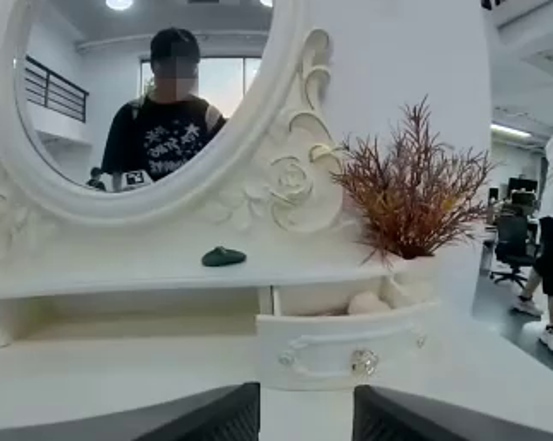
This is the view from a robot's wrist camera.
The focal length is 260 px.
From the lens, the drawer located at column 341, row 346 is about 19.3 centimetres away.
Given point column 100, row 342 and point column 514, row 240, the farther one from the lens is point column 514, row 240.
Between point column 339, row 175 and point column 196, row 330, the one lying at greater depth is point column 339, row 175.
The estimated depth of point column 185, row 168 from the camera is 35.1 centimetres.
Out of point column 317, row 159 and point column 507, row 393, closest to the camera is point column 507, row 393.
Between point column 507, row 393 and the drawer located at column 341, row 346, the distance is 17.3 centimetres.
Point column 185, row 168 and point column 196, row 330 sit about 21.7 centimetres from each other.
